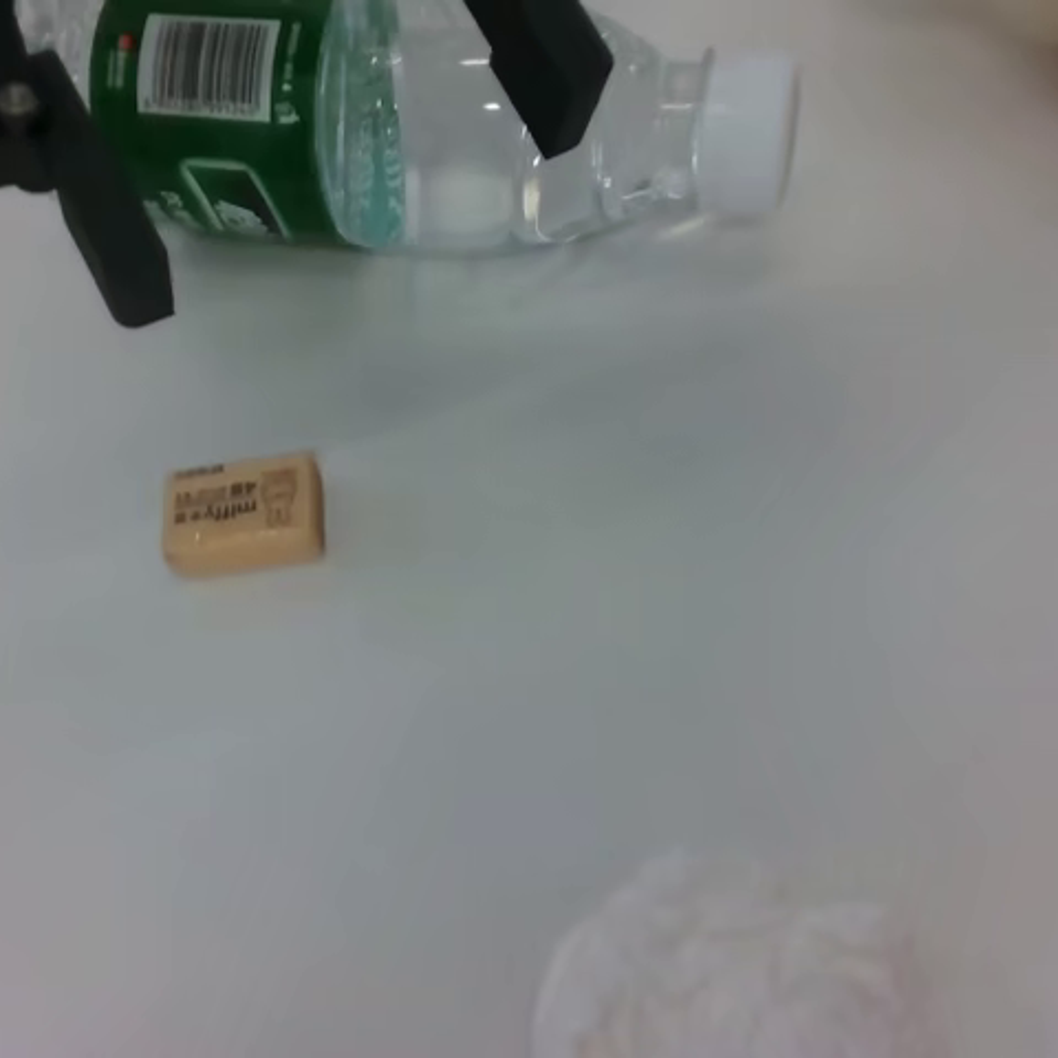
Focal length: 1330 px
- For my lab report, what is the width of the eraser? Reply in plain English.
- 0.023 metres
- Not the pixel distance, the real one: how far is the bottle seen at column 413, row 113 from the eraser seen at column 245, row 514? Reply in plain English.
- It comes to 0.093 metres.
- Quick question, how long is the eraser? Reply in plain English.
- Roughly 0.034 metres at its longest.
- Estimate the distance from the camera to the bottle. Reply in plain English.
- Its depth is about 0.287 metres.
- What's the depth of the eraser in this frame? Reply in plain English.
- It's about 0.276 metres away.
